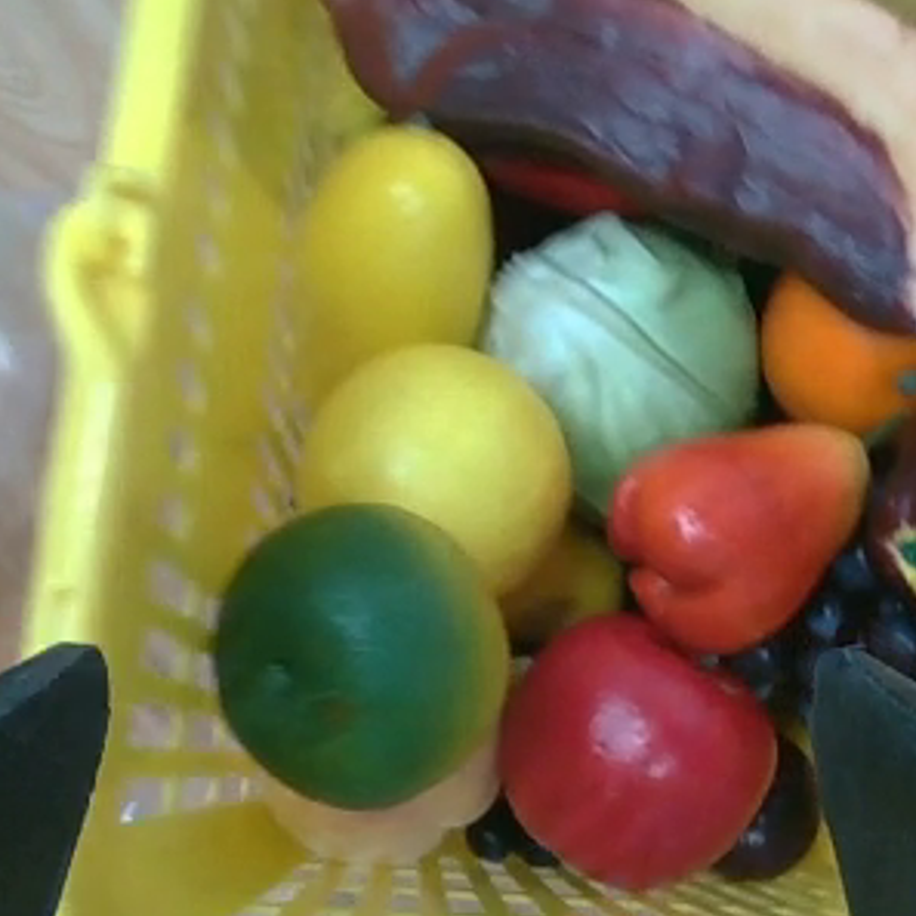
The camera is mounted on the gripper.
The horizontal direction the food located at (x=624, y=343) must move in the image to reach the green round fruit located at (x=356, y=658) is left.
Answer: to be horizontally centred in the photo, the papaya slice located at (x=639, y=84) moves left.
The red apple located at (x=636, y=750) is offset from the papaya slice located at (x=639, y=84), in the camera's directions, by 0.4 cm left, 19.5 cm down and 2.4 cm back.
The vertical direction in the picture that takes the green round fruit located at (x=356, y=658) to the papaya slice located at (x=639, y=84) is up.
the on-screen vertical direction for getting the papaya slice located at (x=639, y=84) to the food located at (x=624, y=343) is down
